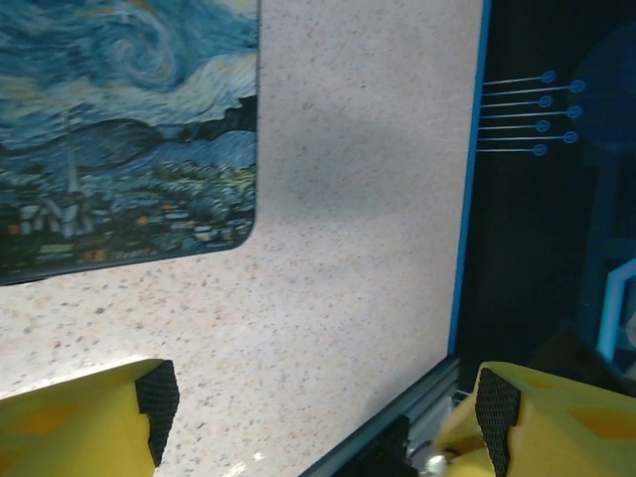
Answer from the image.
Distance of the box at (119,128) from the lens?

Maybe 12.1 centimetres.

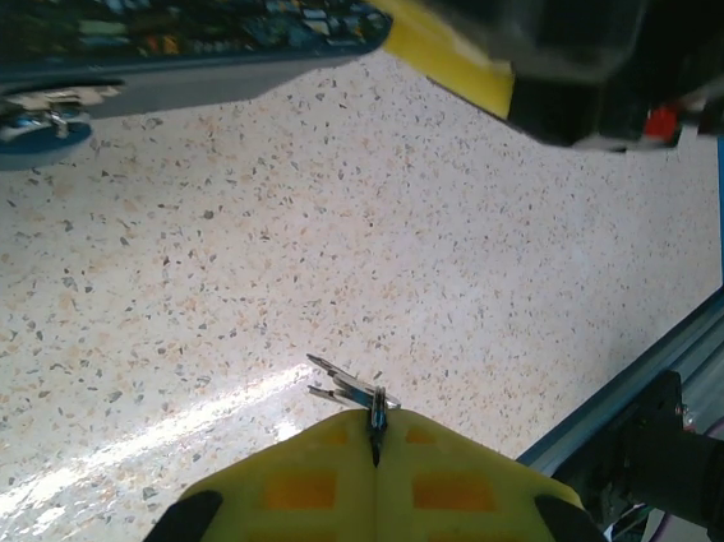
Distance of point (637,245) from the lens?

Maybe 40.3 centimetres.

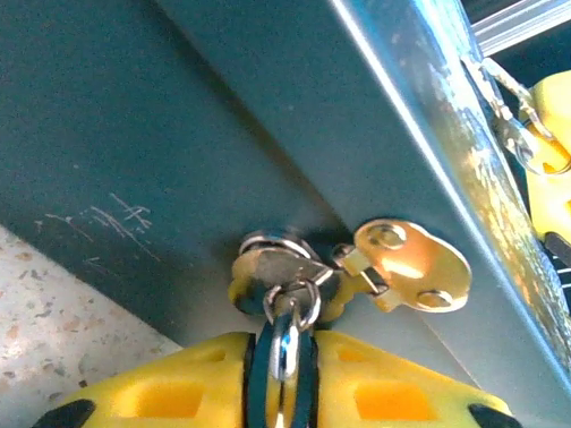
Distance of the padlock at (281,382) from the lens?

Maybe 7.2 centimetres.

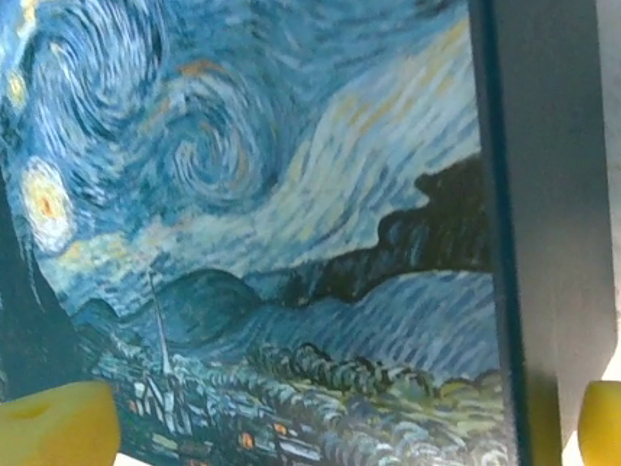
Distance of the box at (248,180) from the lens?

Maybe 9.5 centimetres.

